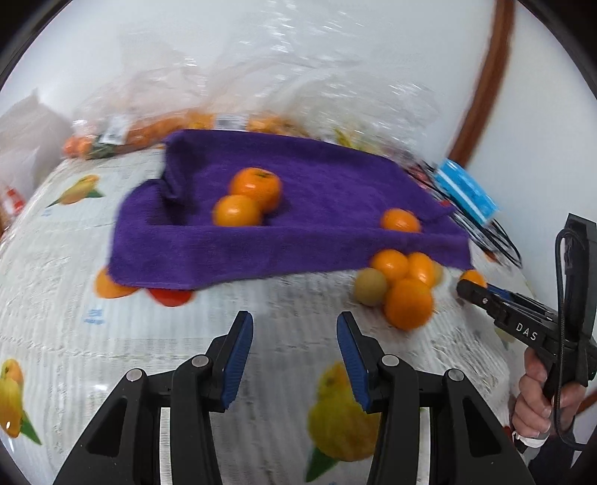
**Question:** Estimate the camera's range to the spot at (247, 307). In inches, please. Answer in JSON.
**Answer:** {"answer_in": 5.7}

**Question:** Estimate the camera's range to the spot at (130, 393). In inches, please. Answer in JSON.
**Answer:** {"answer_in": 2.0}

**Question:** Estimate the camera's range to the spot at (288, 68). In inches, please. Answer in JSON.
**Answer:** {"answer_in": 9.2}

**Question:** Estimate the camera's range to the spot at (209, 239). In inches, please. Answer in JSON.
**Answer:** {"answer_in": 5.1}

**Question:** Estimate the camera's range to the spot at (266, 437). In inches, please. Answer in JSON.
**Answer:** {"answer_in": 3.5}

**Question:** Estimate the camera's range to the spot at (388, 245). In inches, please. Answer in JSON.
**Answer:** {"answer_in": 7.1}

